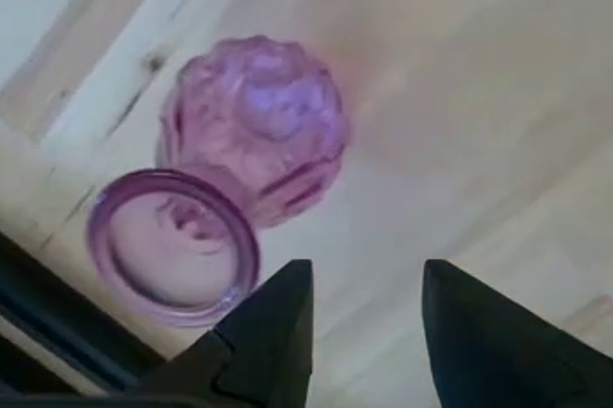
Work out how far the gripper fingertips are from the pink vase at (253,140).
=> approx 5.9 centimetres
